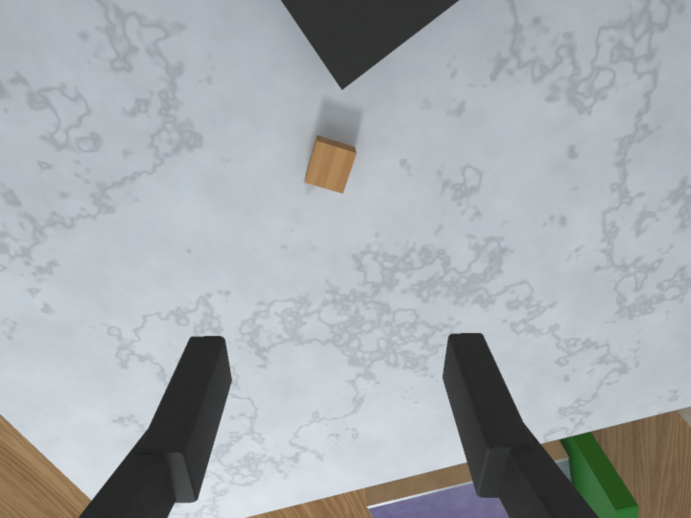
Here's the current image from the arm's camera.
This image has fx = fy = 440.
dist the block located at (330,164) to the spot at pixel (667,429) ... 70.1 in
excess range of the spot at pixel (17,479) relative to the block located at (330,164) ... 46.5 in
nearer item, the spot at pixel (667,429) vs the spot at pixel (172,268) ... the spot at pixel (172,268)
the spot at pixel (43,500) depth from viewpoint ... 60.9 in
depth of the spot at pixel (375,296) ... 15.0 in
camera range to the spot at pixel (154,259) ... 13.9 in
